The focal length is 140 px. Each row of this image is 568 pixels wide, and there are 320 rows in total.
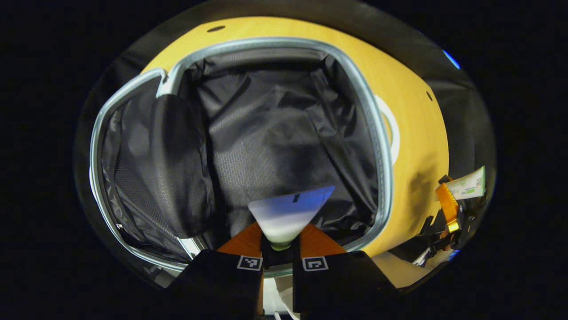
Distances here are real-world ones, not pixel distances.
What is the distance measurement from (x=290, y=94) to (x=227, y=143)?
11.4 centimetres

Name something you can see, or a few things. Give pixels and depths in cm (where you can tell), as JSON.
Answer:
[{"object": "open suitcase", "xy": [377, 133], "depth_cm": 13.7}, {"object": "table", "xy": [417, 146]}, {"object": "white squeeze tube", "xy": [288, 213]}]

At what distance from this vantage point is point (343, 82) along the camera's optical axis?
0.15 meters

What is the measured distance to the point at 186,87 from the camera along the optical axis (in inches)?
4.77

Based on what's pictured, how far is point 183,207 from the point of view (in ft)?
0.34

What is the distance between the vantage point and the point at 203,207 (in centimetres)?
13.2

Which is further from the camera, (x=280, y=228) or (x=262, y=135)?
(x=262, y=135)

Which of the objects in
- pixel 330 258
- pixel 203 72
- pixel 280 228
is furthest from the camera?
pixel 203 72

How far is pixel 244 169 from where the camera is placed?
17.0cm

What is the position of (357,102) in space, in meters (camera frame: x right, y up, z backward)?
(0.092, 0.084, -0.146)

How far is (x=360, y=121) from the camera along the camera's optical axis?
15.1cm

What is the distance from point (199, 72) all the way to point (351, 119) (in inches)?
8.76

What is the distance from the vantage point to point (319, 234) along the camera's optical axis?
99mm

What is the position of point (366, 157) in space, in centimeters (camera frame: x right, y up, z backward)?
(10.6, 0.7, -16.0)

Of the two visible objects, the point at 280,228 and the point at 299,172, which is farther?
the point at 299,172

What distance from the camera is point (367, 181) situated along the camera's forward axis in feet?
0.55

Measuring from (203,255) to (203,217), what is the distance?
81 mm

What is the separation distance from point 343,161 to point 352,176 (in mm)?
27
